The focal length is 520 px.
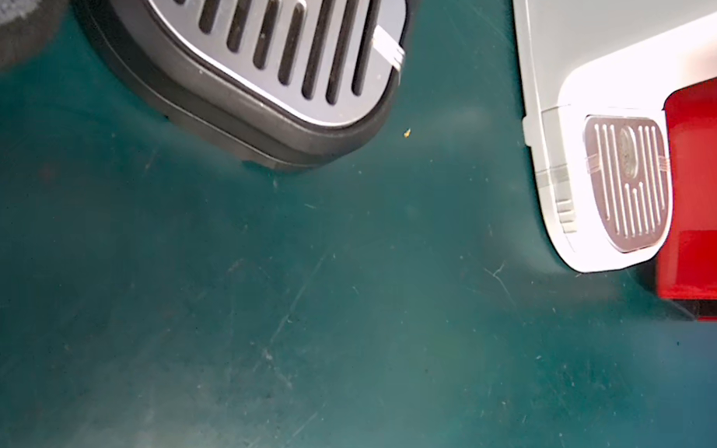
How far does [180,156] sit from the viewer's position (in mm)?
153

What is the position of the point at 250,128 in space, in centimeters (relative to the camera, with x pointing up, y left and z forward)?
(2.6, 3.2, 14.9)

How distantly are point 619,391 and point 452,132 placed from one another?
7.39 inches

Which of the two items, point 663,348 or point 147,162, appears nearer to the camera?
point 147,162

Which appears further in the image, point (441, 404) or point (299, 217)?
point (441, 404)

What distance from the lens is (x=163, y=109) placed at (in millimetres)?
145

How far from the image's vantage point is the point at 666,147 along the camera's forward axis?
33.5cm

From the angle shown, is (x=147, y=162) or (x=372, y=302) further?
(x=372, y=302)

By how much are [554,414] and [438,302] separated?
10.1 centimetres

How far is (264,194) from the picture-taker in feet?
0.561

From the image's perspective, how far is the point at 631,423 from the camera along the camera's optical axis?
0.328 metres

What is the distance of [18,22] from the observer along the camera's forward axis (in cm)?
9.8

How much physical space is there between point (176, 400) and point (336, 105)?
0.311 feet

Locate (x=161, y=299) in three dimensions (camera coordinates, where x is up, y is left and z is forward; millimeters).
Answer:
(-20, 58, 146)

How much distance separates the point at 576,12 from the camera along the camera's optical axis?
251mm

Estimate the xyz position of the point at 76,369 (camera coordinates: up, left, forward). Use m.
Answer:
(-0.036, 0.074, 0.130)

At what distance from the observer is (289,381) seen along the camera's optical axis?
6.82 inches

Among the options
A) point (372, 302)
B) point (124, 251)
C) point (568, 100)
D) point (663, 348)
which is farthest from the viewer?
point (663, 348)

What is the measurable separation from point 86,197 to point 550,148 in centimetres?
21.5

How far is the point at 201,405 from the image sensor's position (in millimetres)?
152

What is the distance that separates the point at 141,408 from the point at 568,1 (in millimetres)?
241

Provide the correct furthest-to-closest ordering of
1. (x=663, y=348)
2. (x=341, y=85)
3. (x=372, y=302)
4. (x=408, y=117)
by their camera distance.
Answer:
(x=663, y=348), (x=408, y=117), (x=372, y=302), (x=341, y=85)

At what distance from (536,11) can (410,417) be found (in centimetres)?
18.7
